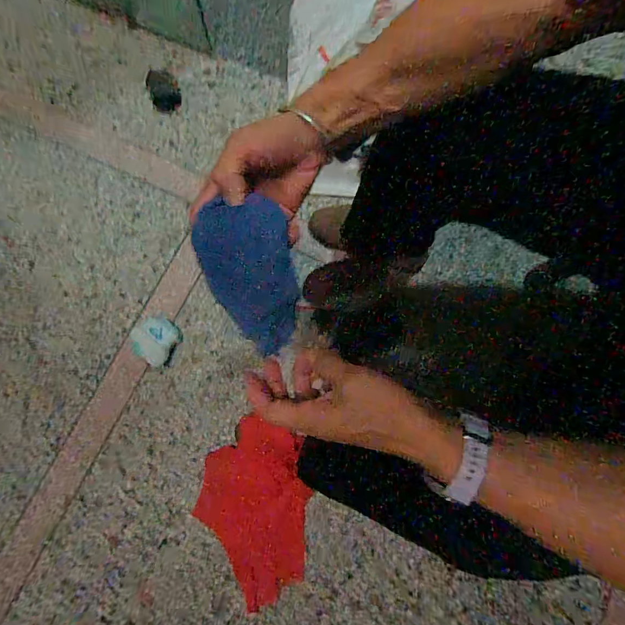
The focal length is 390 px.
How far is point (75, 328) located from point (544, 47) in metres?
0.829

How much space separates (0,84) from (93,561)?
3.386ft

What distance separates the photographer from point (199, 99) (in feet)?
2.927

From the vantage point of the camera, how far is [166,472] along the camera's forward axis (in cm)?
71.1

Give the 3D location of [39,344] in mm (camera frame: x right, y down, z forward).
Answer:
(-547, 64, 750)

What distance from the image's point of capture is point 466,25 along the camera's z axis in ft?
0.904

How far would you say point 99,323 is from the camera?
762 mm

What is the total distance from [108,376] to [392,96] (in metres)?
0.699

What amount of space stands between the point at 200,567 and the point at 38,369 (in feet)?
1.596

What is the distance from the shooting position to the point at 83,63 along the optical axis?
892 millimetres

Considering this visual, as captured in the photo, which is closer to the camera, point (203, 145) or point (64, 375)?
point (64, 375)

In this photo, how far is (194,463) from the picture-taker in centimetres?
71.1

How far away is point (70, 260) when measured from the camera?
0.791 m

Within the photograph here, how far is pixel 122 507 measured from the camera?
2.260 feet

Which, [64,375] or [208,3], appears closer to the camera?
[64,375]

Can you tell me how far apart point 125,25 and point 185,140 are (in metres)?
0.366

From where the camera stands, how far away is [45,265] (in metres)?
0.786

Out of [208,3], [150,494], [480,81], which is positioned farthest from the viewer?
[208,3]

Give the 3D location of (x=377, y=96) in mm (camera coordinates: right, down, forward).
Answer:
(52, -174, 315)

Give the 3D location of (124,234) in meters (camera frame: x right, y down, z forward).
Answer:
(-0.404, -0.167, 0.811)

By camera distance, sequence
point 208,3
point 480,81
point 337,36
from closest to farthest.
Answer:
point 480,81 → point 337,36 → point 208,3

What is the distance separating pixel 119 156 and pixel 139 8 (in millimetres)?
361

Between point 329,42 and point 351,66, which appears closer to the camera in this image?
point 351,66
